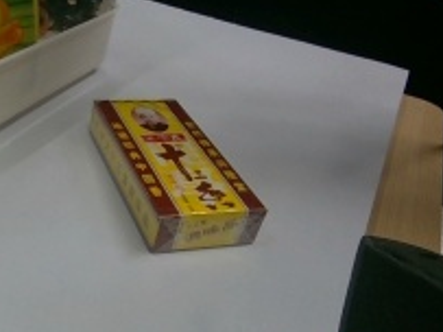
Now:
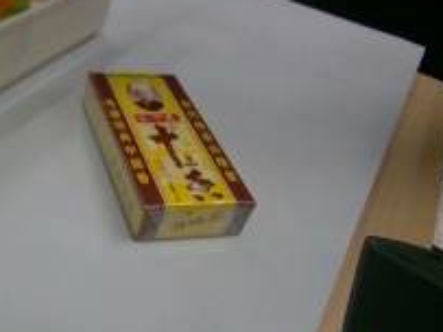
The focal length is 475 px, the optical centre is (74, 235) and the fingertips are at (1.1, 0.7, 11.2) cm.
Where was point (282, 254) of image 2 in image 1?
[297, 260]
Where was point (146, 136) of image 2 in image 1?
[155, 153]
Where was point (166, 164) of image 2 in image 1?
[177, 178]
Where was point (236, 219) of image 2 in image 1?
[249, 227]
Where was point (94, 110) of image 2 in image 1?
[102, 134]
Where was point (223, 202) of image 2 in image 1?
[235, 210]
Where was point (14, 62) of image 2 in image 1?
[22, 93]
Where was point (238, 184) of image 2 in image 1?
[248, 194]
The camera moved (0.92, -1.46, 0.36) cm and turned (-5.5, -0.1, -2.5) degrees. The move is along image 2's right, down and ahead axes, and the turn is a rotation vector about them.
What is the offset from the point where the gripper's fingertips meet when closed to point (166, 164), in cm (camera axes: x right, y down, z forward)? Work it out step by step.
Match in image 1: (177, 178)
Lens distortion: small
With the camera's turn undone = (177, 178) rotated by (5.5, 0.1, 2.5) degrees = (183, 136)
Parallax in y = 136 - 164 = -28 px
Pixels from centre = 136 - 235 = -99 px
Depth = (focal length * move down - pixels from centre * move ahead) / parallax = (475 * (-1.46) - (-99) * 0.36) / (-28) = (-693.5 - (-35.64)) / (-28) = -657.86 / (-28) = 23.5 cm
Right of the camera = (x - centre x) * depth / focal length = (166 - 74) * 23.5 / 475 = 4.6 cm
Down from the camera = (y - centre y) * depth / focal length = (164 - 235) * 23.5 / 475 = -3.5 cm
Offset = (right, down, depth) - fingertips = (4.6, -3.5, 23.5) - (1.1, 0.7, 11.2) = (3.5, -4.2, 12.3) cm
Between the fingers? no
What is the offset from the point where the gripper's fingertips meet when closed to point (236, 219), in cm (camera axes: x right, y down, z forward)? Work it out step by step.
Match in image 1: (249, 227)
Lens distortion: small
With the camera's turn undone = (249, 227) rotated by (5.5, 0.1, 2.5) degrees = (252, 189)
Parallax in y = 189 - 219 = -30 px
Pixels from centre = 189 - 235 = -46 px
Depth = (focal length * move down - pixels from centre * move ahead) / parallax = (475 * (-1.46) - (-46) * 0.36) / (-30) = (-693.5 - (-16.56)) / (-30) = -676.94 / (-30) = 22.6 cm
Right of the camera = (x - centre x) * depth / focal length = (236 - 74) * 22.6 / 475 = 7.7 cm
Down from the camera = (y - centre y) * depth / focal length = (219 - 235) * 22.6 / 475 = -0.8 cm
Offset = (right, down, depth) - fingertips = (7.7, -0.8, 22.6) - (1.1, 0.7, 11.2) = (6.6, -1.5, 11.4) cm
Between the fingers? no
